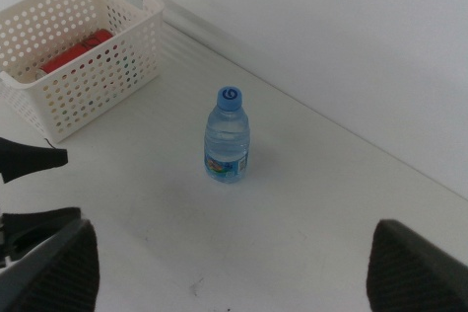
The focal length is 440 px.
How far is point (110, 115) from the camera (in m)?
0.75
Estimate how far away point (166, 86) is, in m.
0.80
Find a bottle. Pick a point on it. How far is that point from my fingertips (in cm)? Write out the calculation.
Where the fingertips would meet: pixel (231, 256), depth ≈ 11.9 cm
Bottle: pixel (226, 148), depth ≈ 59.9 cm
Ahead = object depth - fingertip depth = 59.9 - 11.9 = 48.0 cm
Right of the fingertips ≈ 2.3 cm
Down from the fingertips ≈ -1.6 cm
Straight-line distance = √(ahead² + right² + down²) = √(48.0² + 2.3² + (-1.6)²) = 48.1 cm
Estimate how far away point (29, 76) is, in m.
0.79
